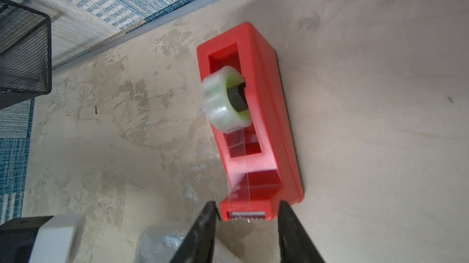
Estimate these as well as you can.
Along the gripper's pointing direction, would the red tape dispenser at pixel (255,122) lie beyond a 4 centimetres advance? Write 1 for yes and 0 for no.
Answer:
1
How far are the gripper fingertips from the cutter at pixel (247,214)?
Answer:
The cutter at pixel (247,214) is 49 millimetres away.
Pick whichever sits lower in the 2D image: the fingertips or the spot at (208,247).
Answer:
In the 2D image, the spot at (208,247) appears lower than the fingertips.
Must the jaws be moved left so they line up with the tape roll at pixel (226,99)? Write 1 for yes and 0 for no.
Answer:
1
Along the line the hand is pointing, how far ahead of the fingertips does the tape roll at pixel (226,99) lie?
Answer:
68 millimetres from the fingertips.
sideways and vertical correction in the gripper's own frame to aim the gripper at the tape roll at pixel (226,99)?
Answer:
It's 17 millimetres left and 29 millimetres up in the gripper's frame.
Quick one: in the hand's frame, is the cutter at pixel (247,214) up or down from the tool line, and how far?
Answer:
In the gripper frame, the vertical correction needed to align with the cutter at pixel (247,214) is 40 millimetres down.
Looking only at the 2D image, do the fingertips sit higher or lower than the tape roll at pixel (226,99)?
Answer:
The fingertips are lower in the 2D image.
